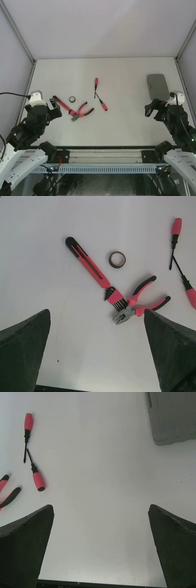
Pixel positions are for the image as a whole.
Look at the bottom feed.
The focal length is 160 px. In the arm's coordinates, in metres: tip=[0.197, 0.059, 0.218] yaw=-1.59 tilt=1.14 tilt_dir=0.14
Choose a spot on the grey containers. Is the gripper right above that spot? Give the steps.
Grey containers: at (183, 416)
Where the gripper would land: (131, 517)
Offset right in the picture ~ 0.116 m
Offset up in the picture ~ 0.195 m
Picture right, in the arm's axes = (cos(yaw), sin(yaw)) = (cos(-1.59), sin(-1.59)) = (-0.019, -1.000)
Picture up, in the arm's axes = (-sin(yaw), cos(yaw)) = (1.000, -0.019)
Move = offset right * picture right + offset up * picture up = 0.116 * (-0.019, -1.000) + 0.195 * (1.000, -0.019) = (0.193, -0.120) m
Target = tip + move = (0.197, 0.059) + (0.193, -0.120) = (0.390, -0.061) m
Length of the move = sqrt(0.193**2 + (-0.120)**2) = 0.227 m
Lined up (within 0.02 m)? 0.227 >= 0.02, so no
